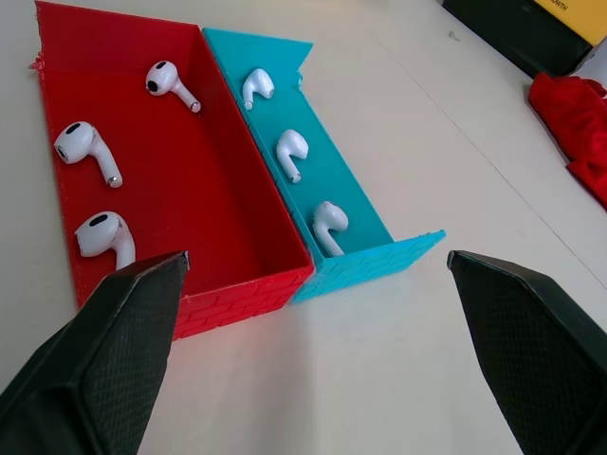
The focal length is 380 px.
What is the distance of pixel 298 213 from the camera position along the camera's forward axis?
0.161m

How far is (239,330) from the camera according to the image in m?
0.158

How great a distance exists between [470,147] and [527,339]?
0.312 meters

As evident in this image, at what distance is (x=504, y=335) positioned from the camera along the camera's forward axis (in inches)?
3.00

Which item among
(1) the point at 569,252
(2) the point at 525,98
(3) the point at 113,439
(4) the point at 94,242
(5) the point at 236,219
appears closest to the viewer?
(3) the point at 113,439

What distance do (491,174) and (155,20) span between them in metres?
0.286

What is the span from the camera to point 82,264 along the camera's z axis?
146 mm

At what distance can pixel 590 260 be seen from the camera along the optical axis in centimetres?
30.9

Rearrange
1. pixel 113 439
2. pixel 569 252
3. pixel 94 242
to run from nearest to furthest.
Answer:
pixel 113 439, pixel 94 242, pixel 569 252

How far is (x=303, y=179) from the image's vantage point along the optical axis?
22.6 centimetres

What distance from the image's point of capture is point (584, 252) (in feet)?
1.027

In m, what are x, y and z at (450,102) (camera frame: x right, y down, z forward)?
(0.154, -0.128, 0.384)

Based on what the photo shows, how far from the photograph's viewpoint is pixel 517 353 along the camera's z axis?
72 millimetres

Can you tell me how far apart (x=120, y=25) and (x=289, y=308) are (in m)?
0.168

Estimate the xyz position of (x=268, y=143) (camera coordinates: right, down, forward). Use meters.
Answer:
(-0.019, -0.052, 0.234)

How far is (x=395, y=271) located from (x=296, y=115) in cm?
12.8

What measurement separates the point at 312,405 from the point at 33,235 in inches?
5.19

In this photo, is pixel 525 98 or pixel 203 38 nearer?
pixel 203 38

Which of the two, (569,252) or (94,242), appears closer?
(94,242)

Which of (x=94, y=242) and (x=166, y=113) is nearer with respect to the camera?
(x=94, y=242)

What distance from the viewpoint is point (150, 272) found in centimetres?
7.8

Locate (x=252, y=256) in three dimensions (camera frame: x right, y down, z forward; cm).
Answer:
(-2.3, 1.4, 18.0)

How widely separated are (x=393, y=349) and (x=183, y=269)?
0.390 feet
